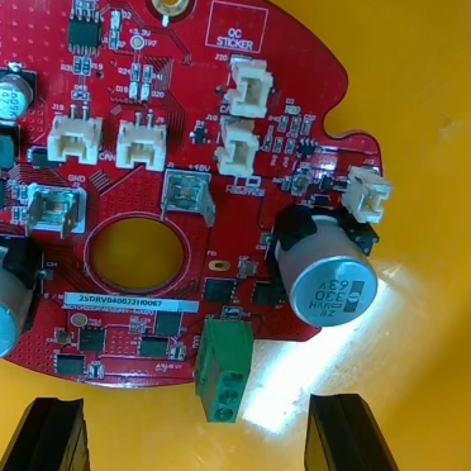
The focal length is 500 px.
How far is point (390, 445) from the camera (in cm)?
13.3
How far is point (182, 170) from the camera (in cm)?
9.3
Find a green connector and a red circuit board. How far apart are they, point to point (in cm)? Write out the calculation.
Green connector: pixel (222, 366), depth ≈ 9.8 cm
Red circuit board: pixel (189, 66), depth ≈ 8.4 cm
Gap across the image ≈ 5.6 cm
Depth gap = 9.8 - 8.4 = 1.4 cm
Distance = √(gap across the image² + depth gap²) = √(5.6² + 1.4²) = 5.8 cm
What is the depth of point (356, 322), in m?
0.120
